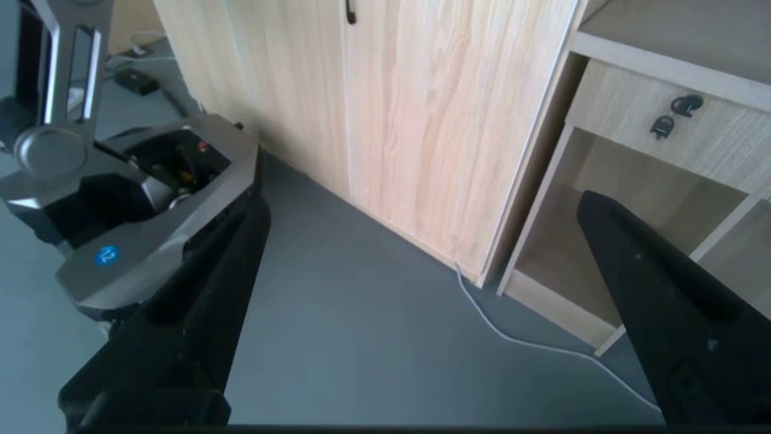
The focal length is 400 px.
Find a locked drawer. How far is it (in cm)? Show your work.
Location: (707, 136)
Edge pixels: (667, 161), (692, 92)
Apparent size = √((692 - 667)² + (161 - 92)²) = 73 px
Real size ≈ 10.0 cm
Depth = focal length · real size / apparent size = 400 · 10.0 / 73 = 54.8 cm
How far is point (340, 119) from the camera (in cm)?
93.4
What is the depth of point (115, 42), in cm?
160.0
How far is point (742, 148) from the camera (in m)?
0.52
